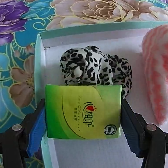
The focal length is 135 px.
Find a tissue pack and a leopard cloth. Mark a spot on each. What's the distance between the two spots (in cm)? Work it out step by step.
Tissue pack: pixel (84, 111), depth ≈ 10.3 cm
Leopard cloth: pixel (94, 65), depth ≈ 11.9 cm
Difference across the image ≈ 3.8 cm
Depth difference = 11.9 − 10.3 = 1.6 cm
Total distance = √(difference across the image² + depth difference²) = √(3.8² + 1.6²) = 4.1 cm
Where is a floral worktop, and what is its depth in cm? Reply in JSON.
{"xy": [13, 47], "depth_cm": 18.3}
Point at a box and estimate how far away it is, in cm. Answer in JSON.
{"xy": [39, 57], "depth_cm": 15.0}
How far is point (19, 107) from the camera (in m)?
0.139
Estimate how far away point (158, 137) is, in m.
0.064
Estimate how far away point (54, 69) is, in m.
0.164
